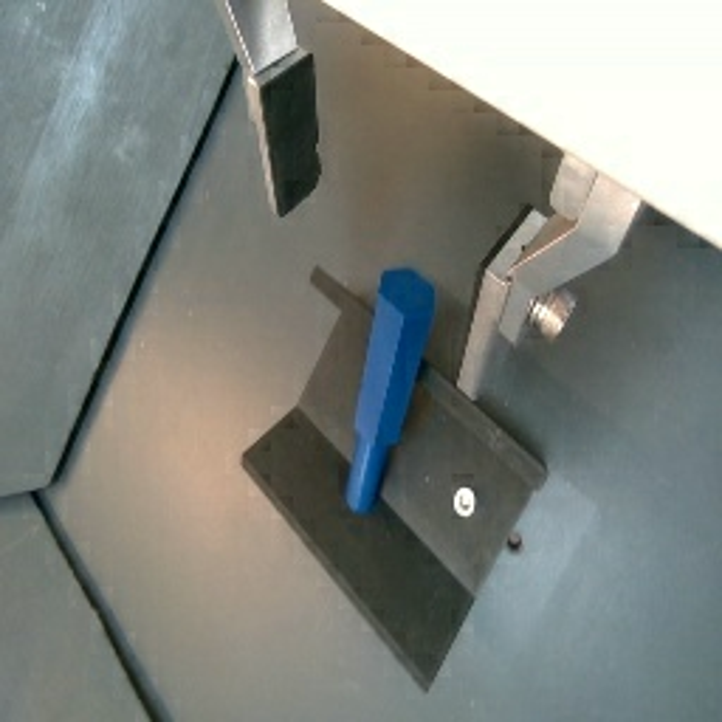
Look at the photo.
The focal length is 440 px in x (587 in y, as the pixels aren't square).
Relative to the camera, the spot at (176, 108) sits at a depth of 29.4 cm.
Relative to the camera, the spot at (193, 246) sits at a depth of 30.3 cm.
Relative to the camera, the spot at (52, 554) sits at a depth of 31.6 cm.
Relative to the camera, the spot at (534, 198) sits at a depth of 21.9 cm.
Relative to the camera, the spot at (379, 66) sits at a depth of 26.0 cm.
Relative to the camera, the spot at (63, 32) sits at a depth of 27.0 cm.
